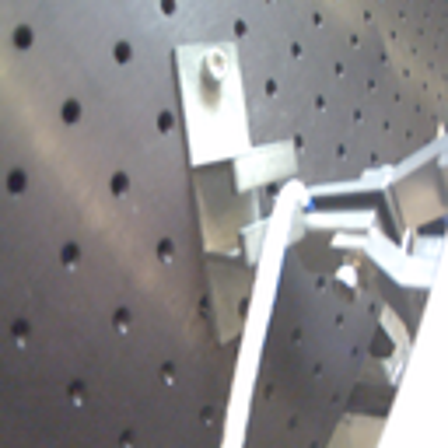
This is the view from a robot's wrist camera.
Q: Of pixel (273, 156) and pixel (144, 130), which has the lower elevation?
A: pixel (144, 130)
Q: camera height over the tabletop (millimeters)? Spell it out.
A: one hundred eighteen millimetres
